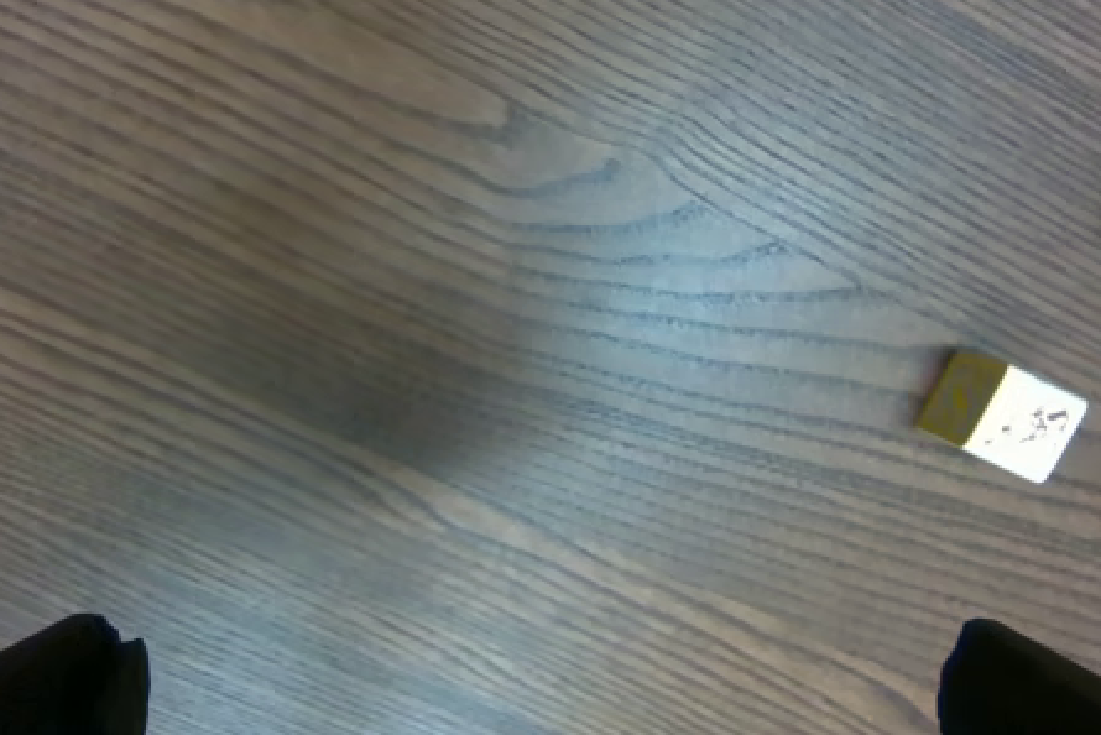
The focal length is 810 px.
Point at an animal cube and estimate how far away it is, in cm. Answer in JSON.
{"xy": [998, 412], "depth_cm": 25.0}
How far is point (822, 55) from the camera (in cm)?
25.7
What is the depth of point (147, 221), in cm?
25.4
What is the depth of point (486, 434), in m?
0.274
